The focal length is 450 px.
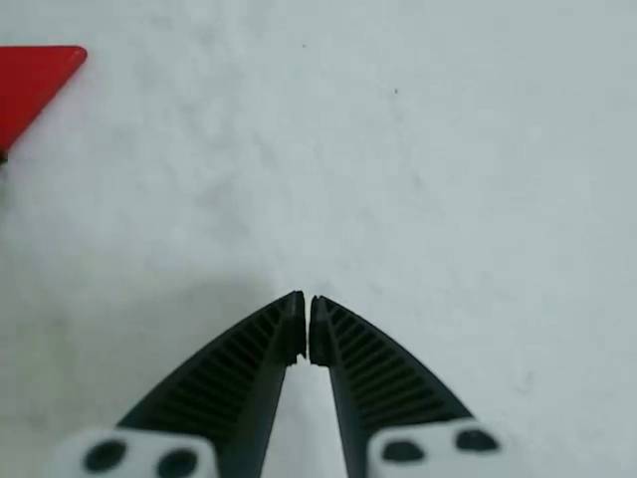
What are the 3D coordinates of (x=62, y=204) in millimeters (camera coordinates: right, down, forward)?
(-75, -8, 135)

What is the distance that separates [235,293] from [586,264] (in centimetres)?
12.6

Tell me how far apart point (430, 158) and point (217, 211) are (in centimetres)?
7.3

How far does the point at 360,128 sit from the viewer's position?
5.87 inches

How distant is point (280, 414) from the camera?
147 mm

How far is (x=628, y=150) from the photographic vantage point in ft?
0.549

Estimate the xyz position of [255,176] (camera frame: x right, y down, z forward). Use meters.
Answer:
(-0.018, -0.018, 0.143)

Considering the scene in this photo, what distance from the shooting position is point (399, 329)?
152 mm

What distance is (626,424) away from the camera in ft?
0.547

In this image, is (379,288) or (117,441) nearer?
(117,441)

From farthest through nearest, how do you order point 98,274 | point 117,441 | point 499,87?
point 499,87
point 98,274
point 117,441

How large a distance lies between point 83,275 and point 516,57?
0.161 metres

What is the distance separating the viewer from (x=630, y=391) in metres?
0.167

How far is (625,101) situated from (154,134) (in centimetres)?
16.8

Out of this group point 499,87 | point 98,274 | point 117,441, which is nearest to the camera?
point 117,441

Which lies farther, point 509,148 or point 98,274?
point 509,148

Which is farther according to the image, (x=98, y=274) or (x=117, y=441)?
(x=98, y=274)

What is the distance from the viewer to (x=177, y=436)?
0.080 m

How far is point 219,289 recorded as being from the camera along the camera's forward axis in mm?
142

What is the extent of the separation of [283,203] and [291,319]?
0.043 meters

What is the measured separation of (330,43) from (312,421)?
12.4cm

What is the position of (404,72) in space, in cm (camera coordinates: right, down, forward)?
(3.1, -5.4, 15.2)

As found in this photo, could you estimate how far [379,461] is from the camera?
72mm
